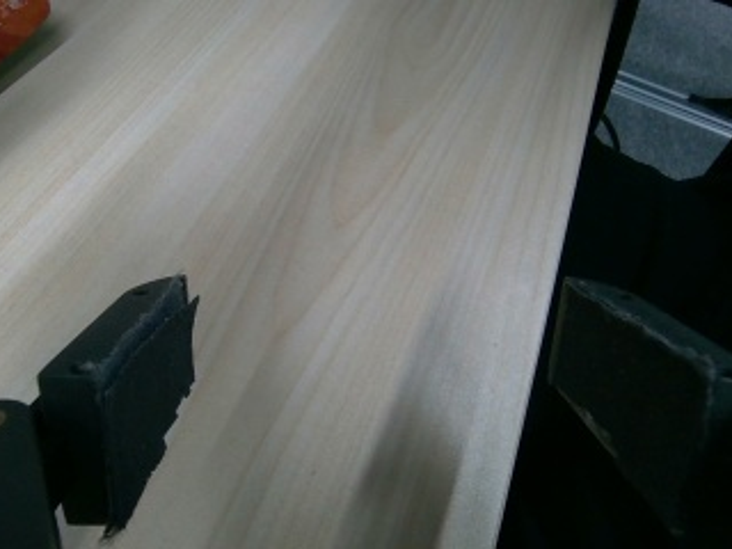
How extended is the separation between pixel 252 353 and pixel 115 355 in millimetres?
64

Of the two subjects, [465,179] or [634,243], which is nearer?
[465,179]

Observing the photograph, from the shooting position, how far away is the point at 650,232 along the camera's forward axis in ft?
0.96

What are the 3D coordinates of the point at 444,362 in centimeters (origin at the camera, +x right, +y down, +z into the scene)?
(2.1, 2.4, 13.8)

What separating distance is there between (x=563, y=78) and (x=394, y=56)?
0.228 ft

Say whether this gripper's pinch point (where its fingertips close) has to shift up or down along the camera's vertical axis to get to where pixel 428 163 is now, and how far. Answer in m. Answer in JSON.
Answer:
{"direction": "up", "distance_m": 0.044}

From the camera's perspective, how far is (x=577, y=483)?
0.741 feet

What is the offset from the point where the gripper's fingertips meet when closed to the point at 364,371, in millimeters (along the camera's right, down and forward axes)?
(-2, 19, 19)

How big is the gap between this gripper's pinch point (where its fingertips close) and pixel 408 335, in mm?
30

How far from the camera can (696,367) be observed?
0.07 metres

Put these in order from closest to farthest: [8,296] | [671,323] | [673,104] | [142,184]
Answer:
[671,323] < [8,296] < [142,184] < [673,104]

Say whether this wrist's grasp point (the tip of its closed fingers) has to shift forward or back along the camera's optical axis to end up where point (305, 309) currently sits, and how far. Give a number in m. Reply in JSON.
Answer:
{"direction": "forward", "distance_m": 0.024}

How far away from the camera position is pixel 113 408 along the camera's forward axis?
6.3 centimetres

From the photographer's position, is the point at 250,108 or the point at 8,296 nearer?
the point at 8,296

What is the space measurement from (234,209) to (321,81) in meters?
0.07

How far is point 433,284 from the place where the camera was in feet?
0.49

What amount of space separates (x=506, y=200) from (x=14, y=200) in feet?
0.50

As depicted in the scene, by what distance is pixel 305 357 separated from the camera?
0.428 feet

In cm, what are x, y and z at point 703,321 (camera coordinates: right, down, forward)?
(17.5, 2.4, 27.0)

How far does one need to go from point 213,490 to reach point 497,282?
0.320 ft

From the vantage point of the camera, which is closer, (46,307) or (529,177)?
(46,307)

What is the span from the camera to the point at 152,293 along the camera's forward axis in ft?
0.27

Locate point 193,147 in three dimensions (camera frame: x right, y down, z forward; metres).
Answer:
(-0.056, -0.041, 0.156)

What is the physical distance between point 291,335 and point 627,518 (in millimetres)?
178

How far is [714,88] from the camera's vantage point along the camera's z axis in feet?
4.01

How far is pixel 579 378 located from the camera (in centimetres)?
9.2

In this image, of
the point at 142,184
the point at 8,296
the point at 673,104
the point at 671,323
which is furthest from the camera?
the point at 673,104
